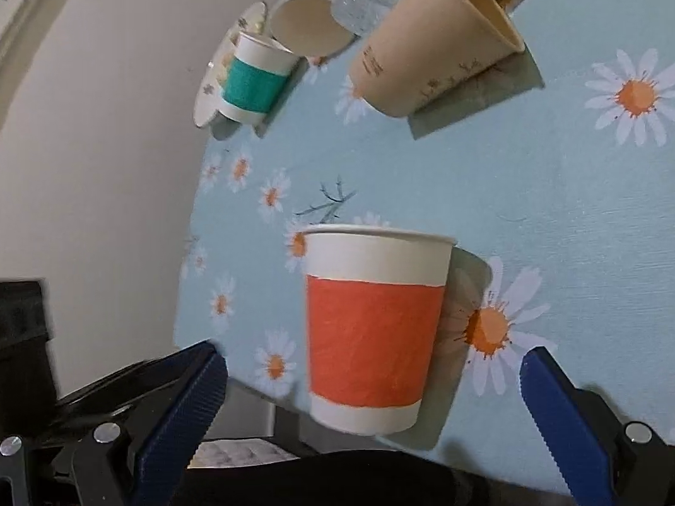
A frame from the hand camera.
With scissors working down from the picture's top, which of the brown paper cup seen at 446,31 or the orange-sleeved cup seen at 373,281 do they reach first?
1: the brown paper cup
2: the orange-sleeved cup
1
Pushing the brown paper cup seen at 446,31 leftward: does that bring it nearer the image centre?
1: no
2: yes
2
